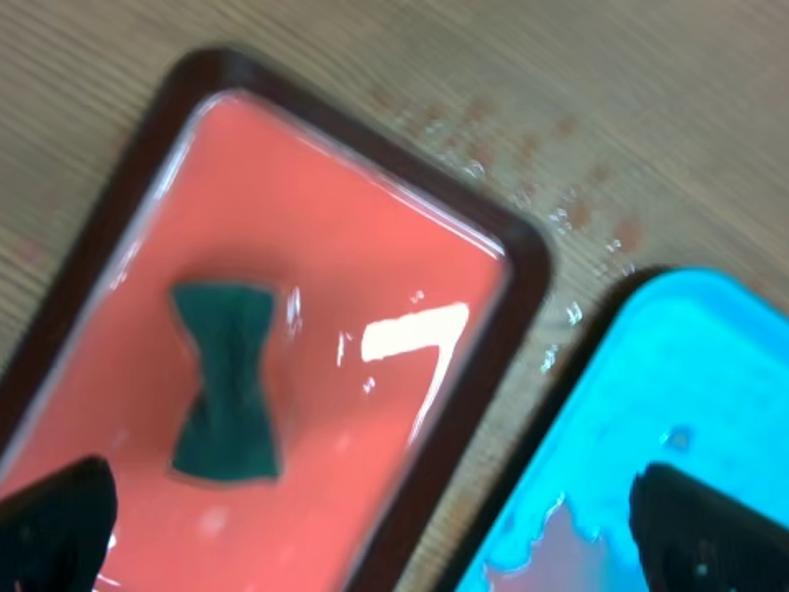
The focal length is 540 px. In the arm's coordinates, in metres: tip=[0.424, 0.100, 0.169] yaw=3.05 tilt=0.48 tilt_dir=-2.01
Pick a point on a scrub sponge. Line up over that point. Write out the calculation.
Scrub sponge: pixel (226, 444)
Where the gripper would land: (313, 362)
Offset right in the image: about -0.039 m
Offset up in the image: about -0.032 m
Image right, in the arm's axes = (cos(yaw), sin(yaw)) = (cos(3.05), sin(3.05)) = (-0.996, 0.091)
Image up, in the arm's axes = (-sin(yaw), cos(yaw)) = (-0.091, -0.996)
Move = offset right * image right + offset up * image up = -0.039 * (-0.996, 0.091) + (-0.032) * (-0.091, -0.996) = (0.042, 0.028) m
New position = tip + move = (0.424, 0.100) + (0.042, 0.028) = (0.466, 0.128) m
Distance to move = sqrt(0.042^2 + 0.028^2) = 0.050 m
Lined up already (within 0.02 m)? 0.050 >= 0.02, so no
